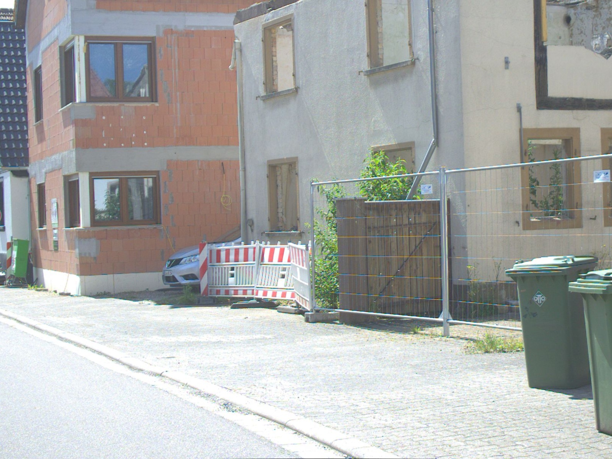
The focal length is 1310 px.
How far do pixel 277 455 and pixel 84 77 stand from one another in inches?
897

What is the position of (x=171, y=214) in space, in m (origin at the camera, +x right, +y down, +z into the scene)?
(-3.03, -0.34, 29.52)

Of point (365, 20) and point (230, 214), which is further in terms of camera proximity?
point (230, 214)

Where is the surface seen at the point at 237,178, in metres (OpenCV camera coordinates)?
(-1.56, -1.16, 29.92)

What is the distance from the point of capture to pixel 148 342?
17.5 meters

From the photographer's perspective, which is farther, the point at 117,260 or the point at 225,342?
the point at 117,260

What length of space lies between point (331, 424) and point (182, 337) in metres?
8.38

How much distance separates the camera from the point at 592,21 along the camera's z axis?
77.0 feet

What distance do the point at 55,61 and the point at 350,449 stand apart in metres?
25.8

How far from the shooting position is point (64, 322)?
2188cm

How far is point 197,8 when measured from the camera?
29585 millimetres

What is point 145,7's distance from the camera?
29244 mm

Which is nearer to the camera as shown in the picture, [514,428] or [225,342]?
[514,428]

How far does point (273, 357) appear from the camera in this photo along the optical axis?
48.5ft

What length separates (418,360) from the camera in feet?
45.0

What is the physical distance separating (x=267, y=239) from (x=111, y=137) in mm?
5626

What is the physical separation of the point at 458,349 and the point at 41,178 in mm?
24240

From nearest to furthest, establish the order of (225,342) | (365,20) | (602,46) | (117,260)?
(225,342)
(365,20)
(602,46)
(117,260)

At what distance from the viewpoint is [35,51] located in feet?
130

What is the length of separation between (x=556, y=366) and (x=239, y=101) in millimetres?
19896

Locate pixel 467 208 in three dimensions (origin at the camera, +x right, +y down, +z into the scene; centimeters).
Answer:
(231, -30, 1864)

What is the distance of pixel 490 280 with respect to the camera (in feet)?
60.6

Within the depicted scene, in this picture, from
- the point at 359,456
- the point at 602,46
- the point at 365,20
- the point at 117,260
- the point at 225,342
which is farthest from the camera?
the point at 117,260
